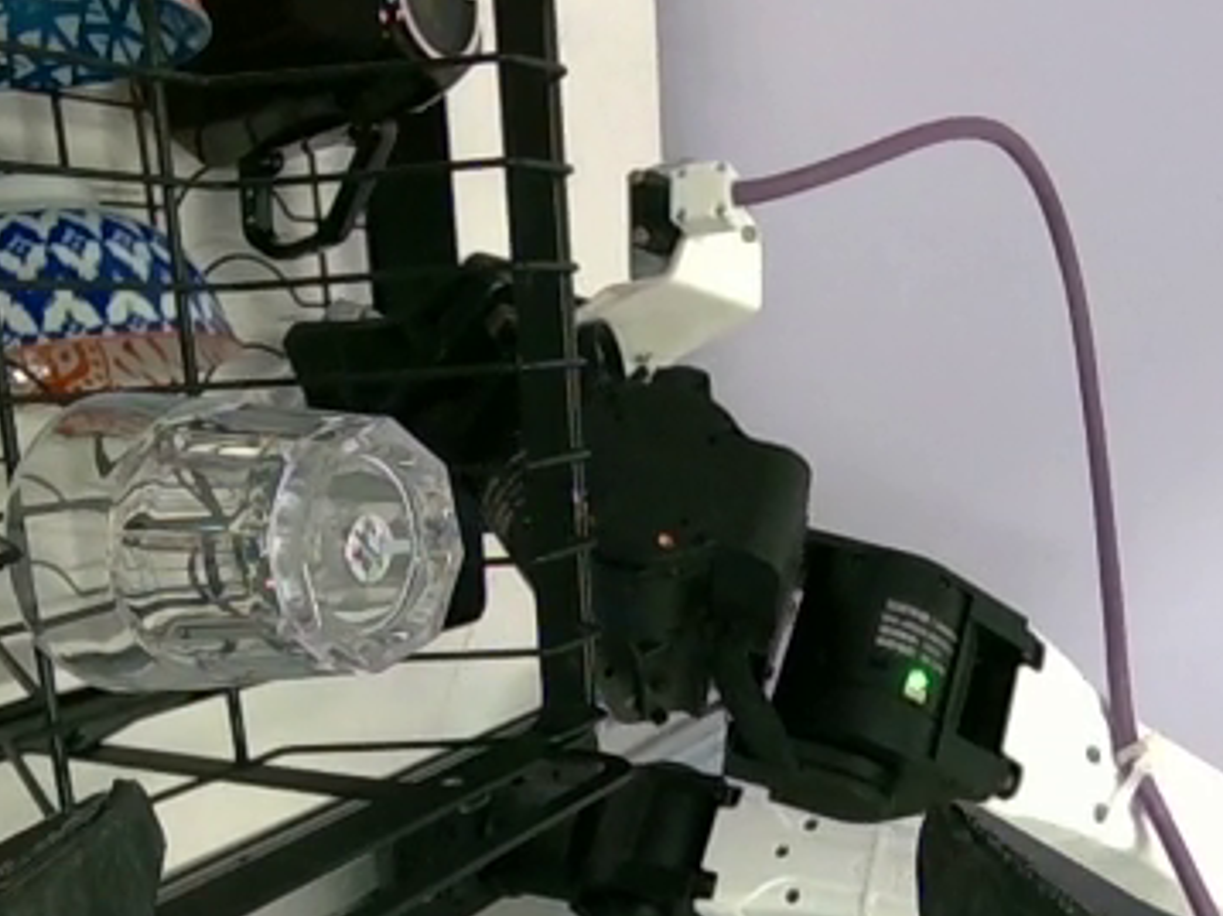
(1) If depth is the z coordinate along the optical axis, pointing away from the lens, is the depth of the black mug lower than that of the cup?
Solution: No
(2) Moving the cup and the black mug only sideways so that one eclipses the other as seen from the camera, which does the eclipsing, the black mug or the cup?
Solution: The cup
